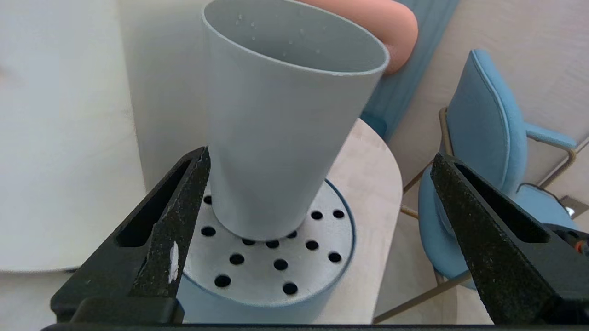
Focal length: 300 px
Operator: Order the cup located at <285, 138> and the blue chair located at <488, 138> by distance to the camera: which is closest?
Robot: The cup.
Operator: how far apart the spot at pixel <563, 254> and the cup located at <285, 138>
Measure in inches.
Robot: 3.5 inches.
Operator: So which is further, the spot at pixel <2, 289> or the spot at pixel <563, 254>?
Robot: The spot at pixel <2, 289>.
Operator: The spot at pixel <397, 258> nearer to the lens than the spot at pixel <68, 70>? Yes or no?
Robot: No.
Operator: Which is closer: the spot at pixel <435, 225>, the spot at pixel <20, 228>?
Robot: The spot at pixel <20, 228>.
